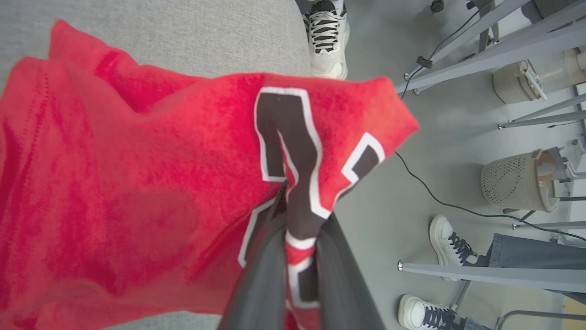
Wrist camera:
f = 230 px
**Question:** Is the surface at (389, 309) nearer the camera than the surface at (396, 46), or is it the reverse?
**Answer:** the surface at (389, 309)

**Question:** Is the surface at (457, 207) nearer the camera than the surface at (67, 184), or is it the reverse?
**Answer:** the surface at (67, 184)

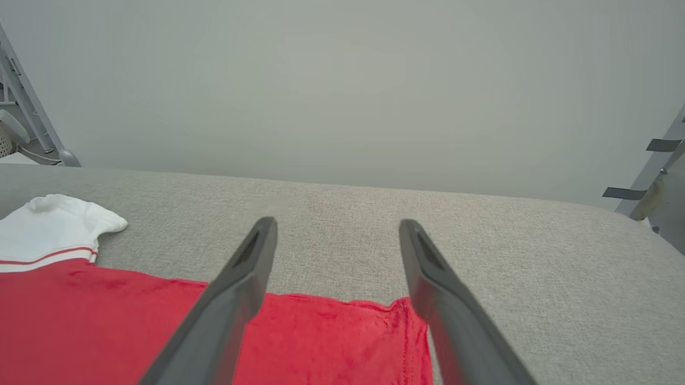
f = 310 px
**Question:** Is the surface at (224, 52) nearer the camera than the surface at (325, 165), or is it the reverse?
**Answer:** the surface at (224, 52)

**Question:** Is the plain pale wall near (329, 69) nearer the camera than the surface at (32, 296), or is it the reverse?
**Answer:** the surface at (32, 296)

